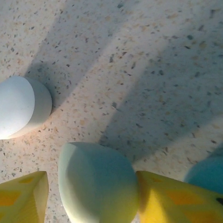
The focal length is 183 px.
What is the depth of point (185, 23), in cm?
10.5
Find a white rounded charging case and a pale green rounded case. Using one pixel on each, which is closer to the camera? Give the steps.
White rounded charging case: at (16, 107), depth ≈ 12.5 cm
Pale green rounded case: at (97, 183), depth ≈ 8.0 cm
Comparison: 8.0 < 12.5
Answer: pale green rounded case
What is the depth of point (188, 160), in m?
0.102
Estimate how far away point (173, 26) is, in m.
0.108
